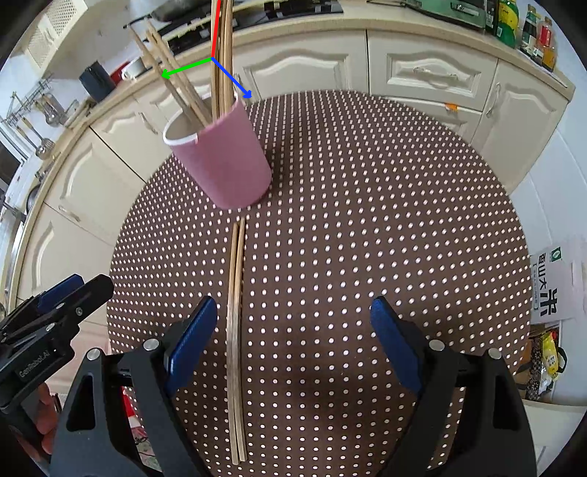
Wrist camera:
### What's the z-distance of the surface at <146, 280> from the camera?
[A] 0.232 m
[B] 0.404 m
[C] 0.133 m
[A]

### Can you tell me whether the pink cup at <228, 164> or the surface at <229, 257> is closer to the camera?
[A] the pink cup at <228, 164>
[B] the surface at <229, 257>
[A]

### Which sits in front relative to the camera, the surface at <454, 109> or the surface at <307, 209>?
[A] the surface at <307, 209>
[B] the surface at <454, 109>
[A]

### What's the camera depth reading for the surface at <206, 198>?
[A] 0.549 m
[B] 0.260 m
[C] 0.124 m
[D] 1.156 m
[B]

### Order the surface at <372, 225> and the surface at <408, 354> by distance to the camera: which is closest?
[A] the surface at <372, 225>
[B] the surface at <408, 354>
[B]

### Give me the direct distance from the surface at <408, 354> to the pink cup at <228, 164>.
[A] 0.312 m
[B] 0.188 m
[B]

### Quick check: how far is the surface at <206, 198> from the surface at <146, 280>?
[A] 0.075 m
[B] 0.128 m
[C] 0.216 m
[B]

